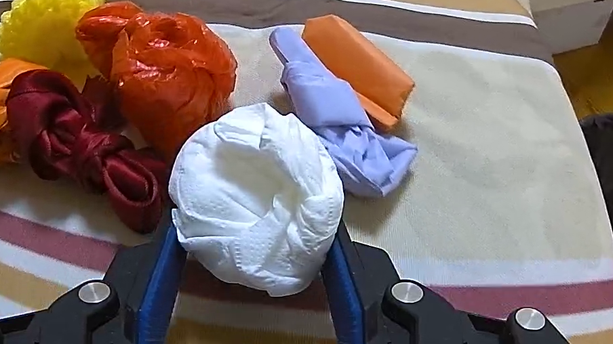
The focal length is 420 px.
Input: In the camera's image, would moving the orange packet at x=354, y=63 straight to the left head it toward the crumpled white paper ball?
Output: Yes.
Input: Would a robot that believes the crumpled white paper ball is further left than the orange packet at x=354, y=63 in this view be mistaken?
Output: No.
